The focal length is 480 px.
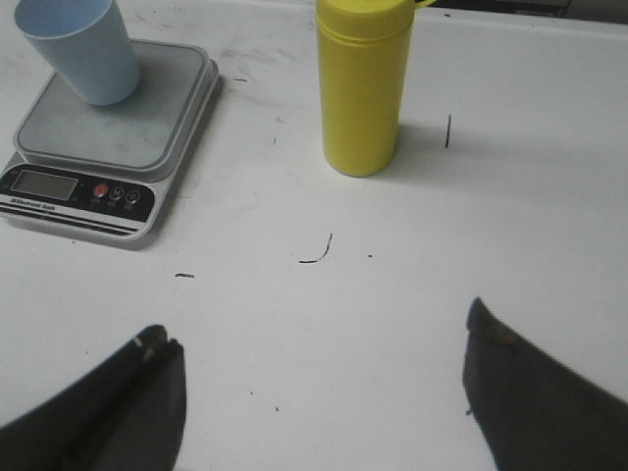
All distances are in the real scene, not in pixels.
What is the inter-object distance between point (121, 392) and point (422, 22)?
1.691 ft

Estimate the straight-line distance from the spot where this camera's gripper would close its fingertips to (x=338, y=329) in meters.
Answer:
0.25

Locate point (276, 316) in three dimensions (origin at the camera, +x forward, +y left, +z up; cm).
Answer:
(36.7, 2.6, -7.0)

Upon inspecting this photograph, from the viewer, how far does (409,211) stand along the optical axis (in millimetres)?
405

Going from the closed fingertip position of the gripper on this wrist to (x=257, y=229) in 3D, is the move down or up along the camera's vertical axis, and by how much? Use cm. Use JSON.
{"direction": "up", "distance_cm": 2.8}

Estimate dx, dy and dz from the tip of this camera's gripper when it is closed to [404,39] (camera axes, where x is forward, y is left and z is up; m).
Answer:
(0.184, -0.055, 0.146)

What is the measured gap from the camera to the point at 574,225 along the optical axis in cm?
38.9

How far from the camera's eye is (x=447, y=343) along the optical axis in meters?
0.35

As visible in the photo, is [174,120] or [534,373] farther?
[174,120]

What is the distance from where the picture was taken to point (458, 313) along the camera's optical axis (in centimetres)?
36.0

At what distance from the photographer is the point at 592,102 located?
17.70 inches

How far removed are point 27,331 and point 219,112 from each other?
247 millimetres

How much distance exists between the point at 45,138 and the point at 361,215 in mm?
277

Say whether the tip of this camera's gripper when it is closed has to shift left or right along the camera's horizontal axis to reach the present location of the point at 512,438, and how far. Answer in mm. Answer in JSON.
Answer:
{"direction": "right", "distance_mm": 35}

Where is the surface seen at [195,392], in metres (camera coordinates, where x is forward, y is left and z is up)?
(0.344, 0.081, -0.119)

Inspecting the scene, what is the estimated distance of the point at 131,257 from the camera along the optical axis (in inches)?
15.62

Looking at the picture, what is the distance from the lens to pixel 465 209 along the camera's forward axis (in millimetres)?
403

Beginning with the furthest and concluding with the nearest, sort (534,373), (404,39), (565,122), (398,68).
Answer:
(565,122)
(398,68)
(404,39)
(534,373)

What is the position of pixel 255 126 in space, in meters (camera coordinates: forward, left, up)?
(0.457, 0.052, 0.093)

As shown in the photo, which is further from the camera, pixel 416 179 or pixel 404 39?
pixel 416 179

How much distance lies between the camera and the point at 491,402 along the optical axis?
0.10 m

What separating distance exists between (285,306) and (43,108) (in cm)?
28.0

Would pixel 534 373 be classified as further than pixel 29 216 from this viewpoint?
No

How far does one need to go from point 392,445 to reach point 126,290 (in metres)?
0.23

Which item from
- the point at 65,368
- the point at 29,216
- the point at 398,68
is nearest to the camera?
the point at 398,68

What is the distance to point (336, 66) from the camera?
0.32 metres

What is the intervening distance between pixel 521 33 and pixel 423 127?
0.16m
